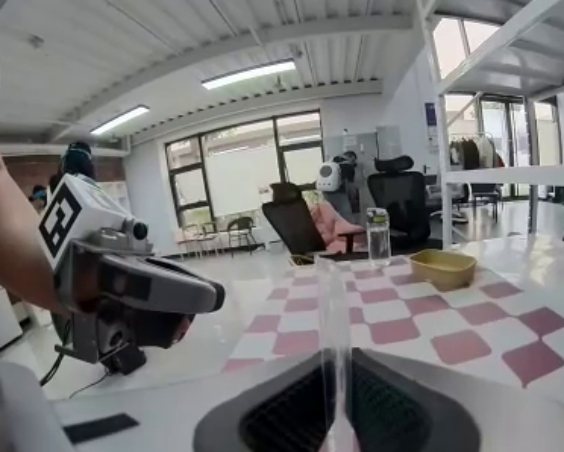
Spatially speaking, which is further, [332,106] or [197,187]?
[197,187]

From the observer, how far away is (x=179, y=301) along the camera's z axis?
178 mm

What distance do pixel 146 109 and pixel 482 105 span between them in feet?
20.251

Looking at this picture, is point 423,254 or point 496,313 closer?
point 496,313

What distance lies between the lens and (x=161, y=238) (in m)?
5.375

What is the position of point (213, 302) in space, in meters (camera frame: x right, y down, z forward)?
(-0.058, 0.061, 0.185)

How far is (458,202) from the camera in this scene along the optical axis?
11.117ft

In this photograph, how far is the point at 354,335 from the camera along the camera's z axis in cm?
35.7

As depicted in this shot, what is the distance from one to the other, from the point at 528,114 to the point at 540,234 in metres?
0.671

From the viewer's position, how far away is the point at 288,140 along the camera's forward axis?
14.609 ft

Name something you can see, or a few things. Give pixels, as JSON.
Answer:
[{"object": "cup", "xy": [331, 301]}]

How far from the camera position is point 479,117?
11.060 feet

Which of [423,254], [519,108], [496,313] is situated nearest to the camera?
[496,313]

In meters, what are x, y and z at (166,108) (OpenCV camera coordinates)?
(-2.245, -2.170, 4.062)

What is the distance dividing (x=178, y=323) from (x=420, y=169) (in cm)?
447.9

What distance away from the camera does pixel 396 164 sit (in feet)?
5.316

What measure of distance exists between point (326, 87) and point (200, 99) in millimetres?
2278

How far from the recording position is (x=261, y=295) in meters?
2.669
